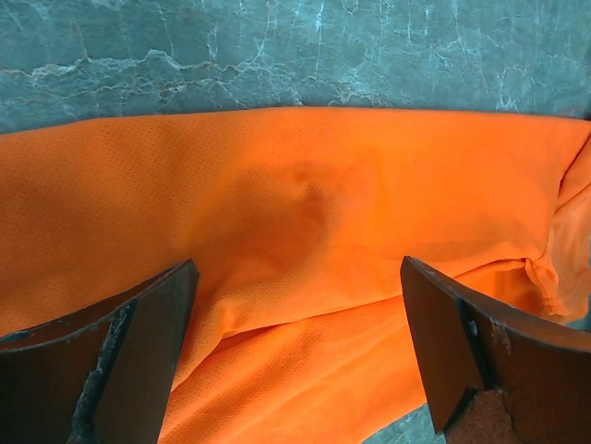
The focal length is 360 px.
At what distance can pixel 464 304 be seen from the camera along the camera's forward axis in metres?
0.09

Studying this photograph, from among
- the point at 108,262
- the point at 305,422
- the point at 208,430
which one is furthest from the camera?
the point at 305,422

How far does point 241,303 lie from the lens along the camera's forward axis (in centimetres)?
14.9

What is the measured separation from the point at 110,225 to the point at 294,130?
0.08 meters

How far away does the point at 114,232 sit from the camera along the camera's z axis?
0.428 feet

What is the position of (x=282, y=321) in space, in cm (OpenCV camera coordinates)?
(-0.8, 4.3, 15.9)

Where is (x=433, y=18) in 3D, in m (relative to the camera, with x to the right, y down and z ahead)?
(0.077, -0.119, 0.208)

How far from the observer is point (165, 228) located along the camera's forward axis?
0.14m

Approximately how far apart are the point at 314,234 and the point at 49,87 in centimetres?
11.6

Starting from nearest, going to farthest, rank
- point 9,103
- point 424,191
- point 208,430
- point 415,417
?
point 9,103 < point 208,430 < point 424,191 < point 415,417

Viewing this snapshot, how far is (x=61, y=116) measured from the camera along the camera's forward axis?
11.8 centimetres

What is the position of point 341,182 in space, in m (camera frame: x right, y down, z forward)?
(0.020, -0.021, 0.183)

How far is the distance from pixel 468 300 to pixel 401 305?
0.11 m

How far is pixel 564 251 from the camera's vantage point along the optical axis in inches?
13.90

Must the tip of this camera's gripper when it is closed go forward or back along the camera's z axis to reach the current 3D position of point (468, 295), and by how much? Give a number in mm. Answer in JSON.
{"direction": "back", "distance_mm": 48}

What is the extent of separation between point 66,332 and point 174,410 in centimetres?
8.3

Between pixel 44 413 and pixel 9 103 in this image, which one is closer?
pixel 44 413

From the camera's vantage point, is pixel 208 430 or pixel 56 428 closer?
pixel 56 428

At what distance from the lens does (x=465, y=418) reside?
92 mm

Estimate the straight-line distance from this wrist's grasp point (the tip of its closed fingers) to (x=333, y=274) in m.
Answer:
0.03

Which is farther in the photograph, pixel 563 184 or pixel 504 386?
pixel 563 184

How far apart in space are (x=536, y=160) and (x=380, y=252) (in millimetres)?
192

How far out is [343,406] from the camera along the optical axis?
0.21 metres

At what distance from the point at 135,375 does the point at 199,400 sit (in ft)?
0.20

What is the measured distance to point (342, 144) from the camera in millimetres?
180

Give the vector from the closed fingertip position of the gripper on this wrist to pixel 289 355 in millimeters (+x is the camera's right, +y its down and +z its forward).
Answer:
(-4, 42, 17)

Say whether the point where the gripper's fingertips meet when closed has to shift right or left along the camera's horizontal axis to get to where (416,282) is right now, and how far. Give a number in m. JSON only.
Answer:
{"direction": "right", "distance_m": 0.043}
